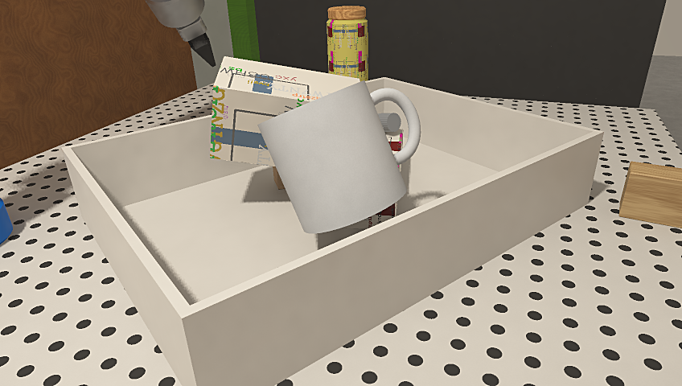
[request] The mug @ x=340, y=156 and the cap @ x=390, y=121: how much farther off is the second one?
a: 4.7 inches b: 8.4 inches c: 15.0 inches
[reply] b
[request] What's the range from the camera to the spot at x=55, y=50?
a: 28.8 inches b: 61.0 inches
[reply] a
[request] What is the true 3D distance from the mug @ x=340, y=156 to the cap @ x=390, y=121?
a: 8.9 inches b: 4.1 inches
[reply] a
